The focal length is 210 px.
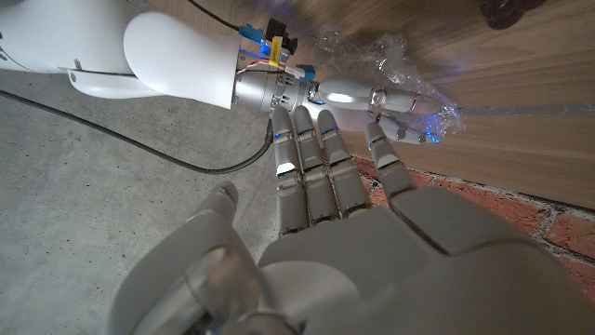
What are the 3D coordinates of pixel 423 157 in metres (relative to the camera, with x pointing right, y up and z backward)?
(0.307, 0.032, -0.487)

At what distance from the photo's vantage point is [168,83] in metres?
0.21

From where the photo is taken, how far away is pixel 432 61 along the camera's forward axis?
236mm

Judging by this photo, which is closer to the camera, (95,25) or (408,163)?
(95,25)

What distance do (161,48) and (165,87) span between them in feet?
0.11

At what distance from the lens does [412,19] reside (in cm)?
20.3

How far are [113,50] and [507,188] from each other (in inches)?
25.48

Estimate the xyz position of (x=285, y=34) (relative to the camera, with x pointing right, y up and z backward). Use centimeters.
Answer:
(-0.8, 14.9, -24.4)

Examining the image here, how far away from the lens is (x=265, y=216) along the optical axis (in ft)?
3.33

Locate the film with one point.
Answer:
(390, 56)

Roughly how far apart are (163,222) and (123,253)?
0.16m

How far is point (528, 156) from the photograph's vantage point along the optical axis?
297 millimetres

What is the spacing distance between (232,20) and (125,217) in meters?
0.75

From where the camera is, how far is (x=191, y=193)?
84.1cm

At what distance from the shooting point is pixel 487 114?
0.868 ft

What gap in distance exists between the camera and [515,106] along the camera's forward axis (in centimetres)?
23.2

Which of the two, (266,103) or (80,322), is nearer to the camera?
(266,103)

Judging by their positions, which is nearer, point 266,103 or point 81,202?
point 266,103
